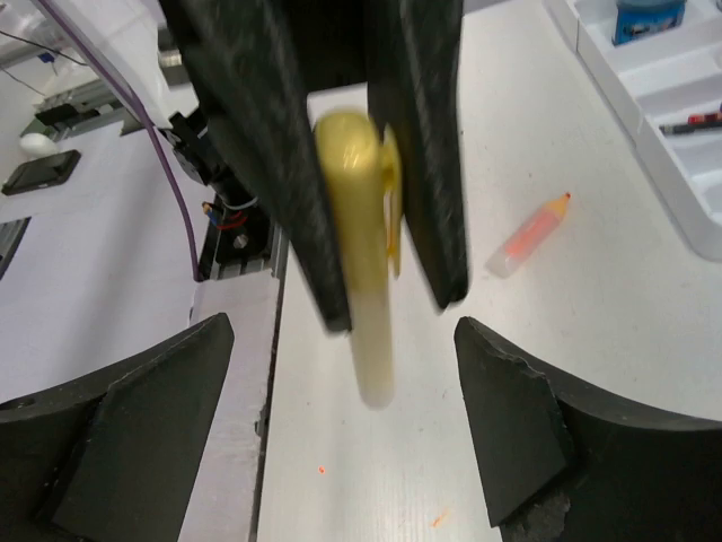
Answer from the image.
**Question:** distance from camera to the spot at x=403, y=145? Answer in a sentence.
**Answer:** Measured from the camera, the spot at x=403, y=145 is 9.3 centimeters away.

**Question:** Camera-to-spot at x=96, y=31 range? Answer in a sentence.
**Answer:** From where the picture was taken, the spot at x=96, y=31 is about 36.8 centimeters away.

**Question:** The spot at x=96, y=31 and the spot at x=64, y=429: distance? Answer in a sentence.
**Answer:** The vector from the spot at x=96, y=31 to the spot at x=64, y=429 has a length of 41.9 centimeters.

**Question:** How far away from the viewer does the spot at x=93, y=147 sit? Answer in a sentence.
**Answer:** The depth of the spot at x=93, y=147 is 80.6 centimeters.

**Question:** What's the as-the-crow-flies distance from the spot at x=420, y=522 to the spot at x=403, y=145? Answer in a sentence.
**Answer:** From the spot at x=420, y=522 to the spot at x=403, y=145 it is 29.8 centimeters.

